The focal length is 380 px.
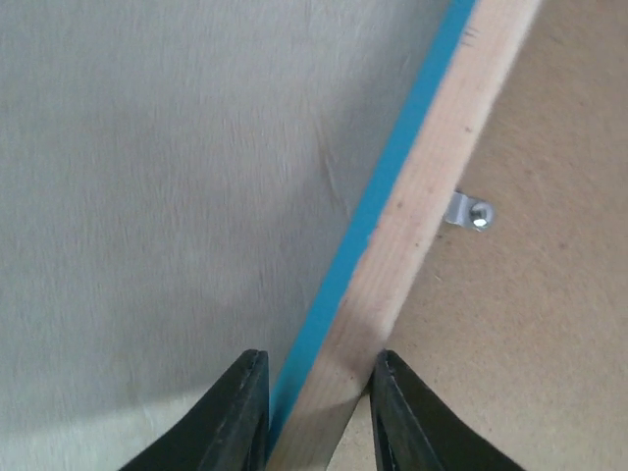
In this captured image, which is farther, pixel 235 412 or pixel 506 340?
pixel 506 340

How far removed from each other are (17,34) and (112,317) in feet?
0.227

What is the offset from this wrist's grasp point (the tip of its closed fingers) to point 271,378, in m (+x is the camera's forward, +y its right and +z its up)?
(0.009, -0.013, -0.005)

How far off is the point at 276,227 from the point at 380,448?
5.7 cm

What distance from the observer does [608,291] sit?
11.6 centimetres

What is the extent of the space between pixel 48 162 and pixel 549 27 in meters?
0.137

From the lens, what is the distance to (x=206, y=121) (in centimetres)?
9.5

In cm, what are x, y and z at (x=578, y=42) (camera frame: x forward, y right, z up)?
(10.9, 7.6, 5.6)

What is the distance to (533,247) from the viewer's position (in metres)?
0.112

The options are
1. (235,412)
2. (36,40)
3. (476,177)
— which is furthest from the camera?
(476,177)

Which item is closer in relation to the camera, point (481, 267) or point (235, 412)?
point (235, 412)

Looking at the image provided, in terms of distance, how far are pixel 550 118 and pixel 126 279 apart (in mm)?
125

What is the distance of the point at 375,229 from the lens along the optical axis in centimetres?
8.5

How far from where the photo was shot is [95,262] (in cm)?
9.4

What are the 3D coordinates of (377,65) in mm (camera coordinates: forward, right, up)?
(101, 16, 45)

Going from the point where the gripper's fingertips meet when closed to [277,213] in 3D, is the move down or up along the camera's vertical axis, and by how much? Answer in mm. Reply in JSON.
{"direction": "up", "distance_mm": 40}

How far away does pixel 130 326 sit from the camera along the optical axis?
9.7 centimetres

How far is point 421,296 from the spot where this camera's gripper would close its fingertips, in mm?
35

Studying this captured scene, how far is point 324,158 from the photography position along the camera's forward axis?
0.101 meters

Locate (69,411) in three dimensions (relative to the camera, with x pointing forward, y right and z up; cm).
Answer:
(9.6, -6.2, -4.4)

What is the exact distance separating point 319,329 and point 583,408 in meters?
0.092

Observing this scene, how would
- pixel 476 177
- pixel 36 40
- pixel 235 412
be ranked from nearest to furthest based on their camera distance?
1. pixel 235 412
2. pixel 36 40
3. pixel 476 177

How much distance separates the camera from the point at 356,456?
10.6cm

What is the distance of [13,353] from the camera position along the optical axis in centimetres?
9.3

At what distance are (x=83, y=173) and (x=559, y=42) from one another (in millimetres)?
133

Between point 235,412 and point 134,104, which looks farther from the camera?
point 134,104

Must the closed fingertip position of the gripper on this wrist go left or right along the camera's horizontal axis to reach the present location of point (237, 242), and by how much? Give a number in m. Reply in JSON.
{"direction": "left", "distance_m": 0.021}
